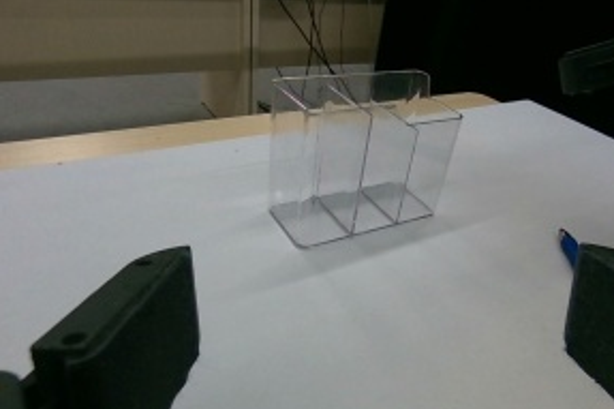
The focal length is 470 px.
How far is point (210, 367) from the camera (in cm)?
24.0
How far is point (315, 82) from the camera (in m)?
0.317
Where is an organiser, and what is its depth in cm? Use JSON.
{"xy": [364, 131], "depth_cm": 29.4}
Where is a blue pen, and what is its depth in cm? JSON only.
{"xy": [568, 238], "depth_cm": 36.5}
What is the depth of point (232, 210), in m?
0.357
